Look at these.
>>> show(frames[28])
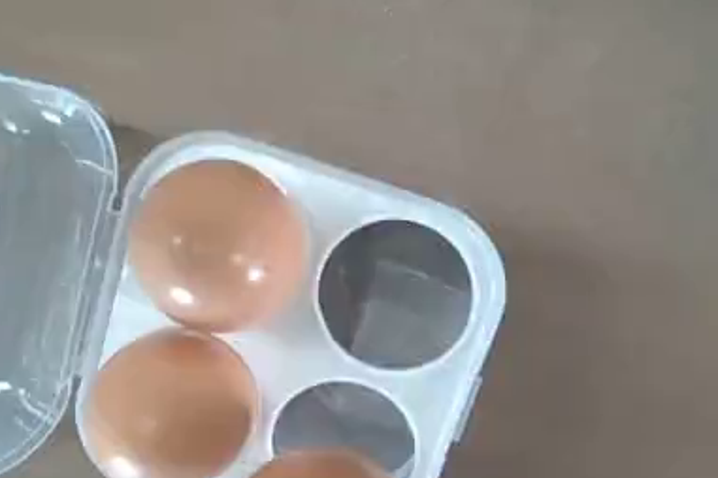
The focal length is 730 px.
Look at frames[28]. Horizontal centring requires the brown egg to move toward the right.
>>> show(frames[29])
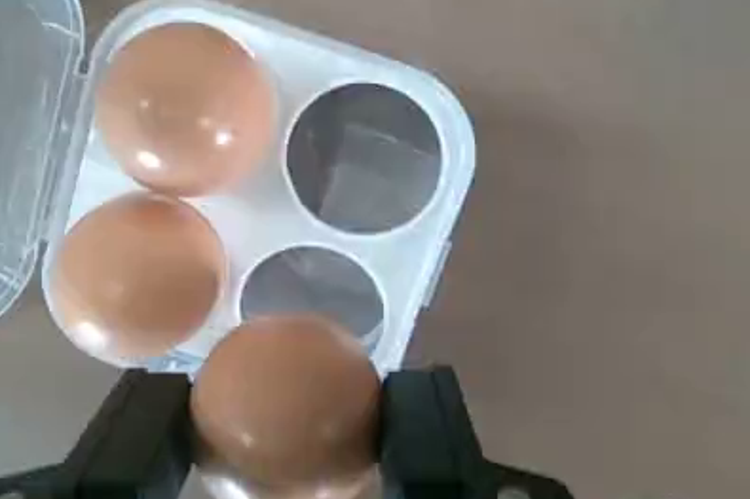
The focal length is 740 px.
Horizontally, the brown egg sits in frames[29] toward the left.
